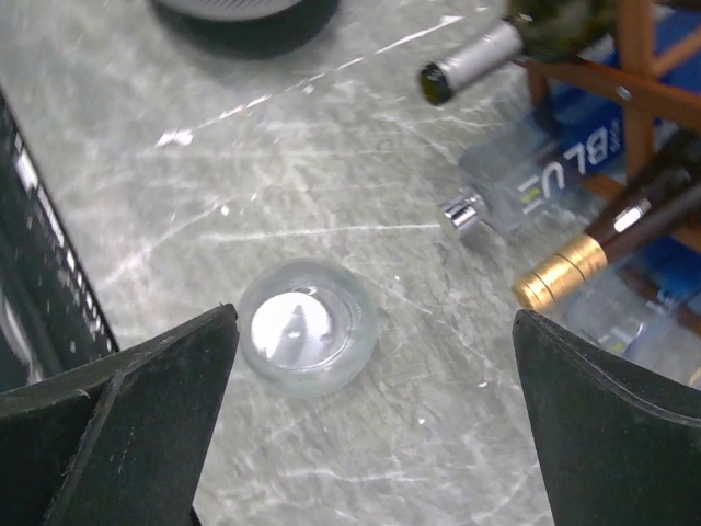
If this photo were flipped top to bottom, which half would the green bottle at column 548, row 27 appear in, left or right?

Right.

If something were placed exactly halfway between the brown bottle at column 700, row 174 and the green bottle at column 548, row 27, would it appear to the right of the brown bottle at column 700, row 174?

No.

